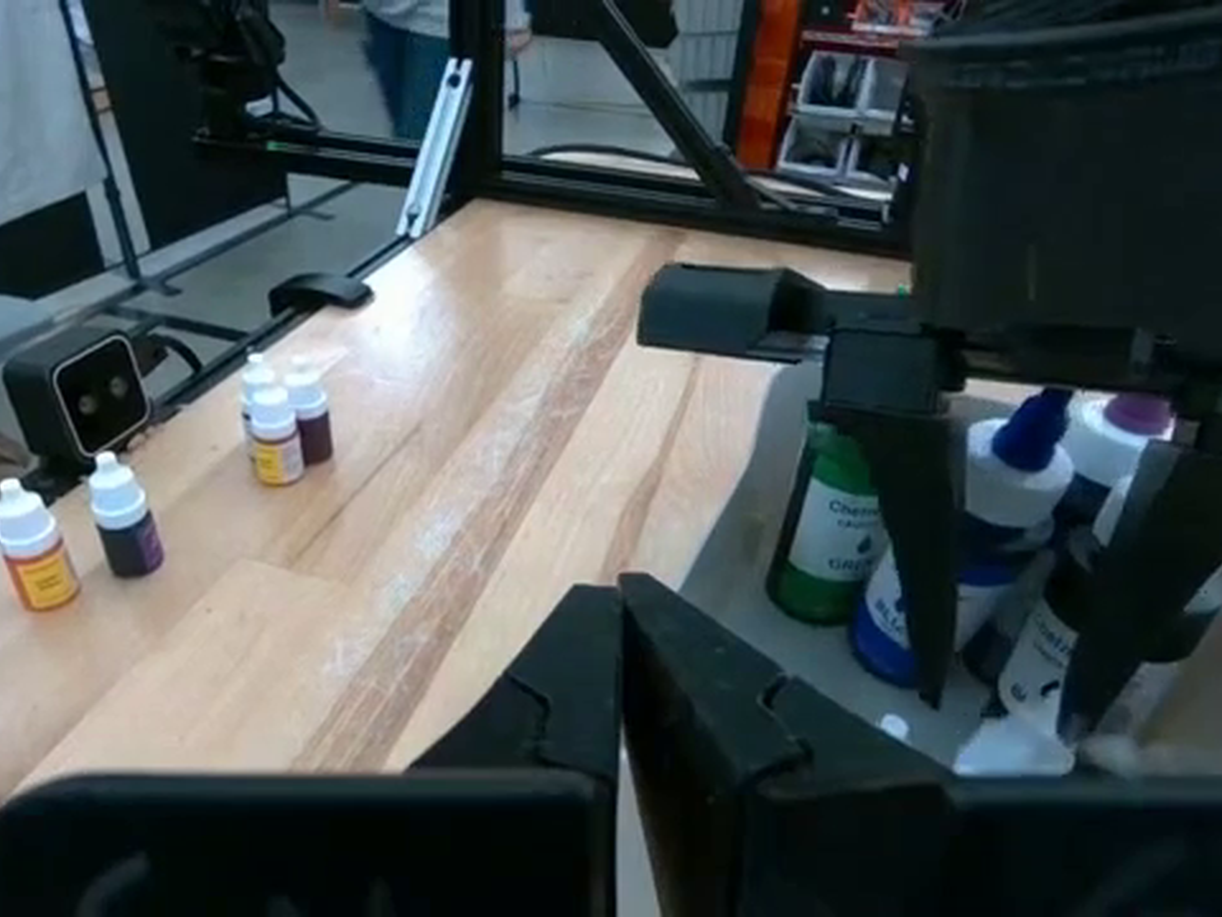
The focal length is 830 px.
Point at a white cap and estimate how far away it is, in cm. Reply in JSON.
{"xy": [115, 492], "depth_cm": 28.6}
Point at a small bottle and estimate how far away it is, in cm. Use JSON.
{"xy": [26, 523], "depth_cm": 27.2}
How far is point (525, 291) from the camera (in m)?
0.538
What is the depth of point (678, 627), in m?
0.087
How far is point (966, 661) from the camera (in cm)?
27.9
